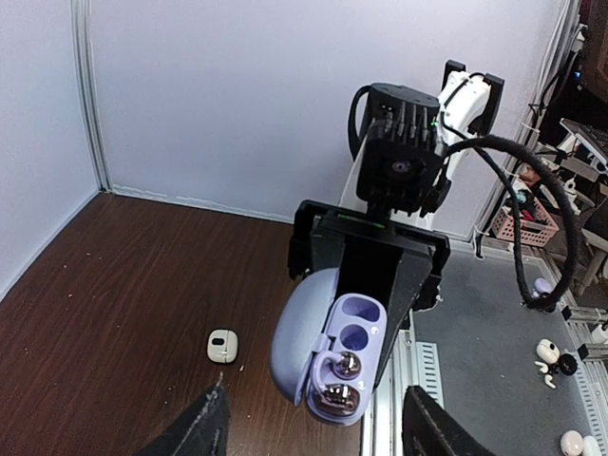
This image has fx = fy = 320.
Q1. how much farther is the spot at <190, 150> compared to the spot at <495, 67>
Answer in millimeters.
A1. ~202 mm

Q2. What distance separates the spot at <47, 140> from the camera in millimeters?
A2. ~533 mm

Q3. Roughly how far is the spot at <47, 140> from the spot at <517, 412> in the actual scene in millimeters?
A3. ~1083 mm

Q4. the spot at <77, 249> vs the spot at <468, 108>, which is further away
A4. The spot at <77, 249>

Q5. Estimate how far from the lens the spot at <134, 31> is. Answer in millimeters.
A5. ~531 mm

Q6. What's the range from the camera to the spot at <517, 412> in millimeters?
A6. ~405 mm

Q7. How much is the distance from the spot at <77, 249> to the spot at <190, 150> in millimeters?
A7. ~348 mm

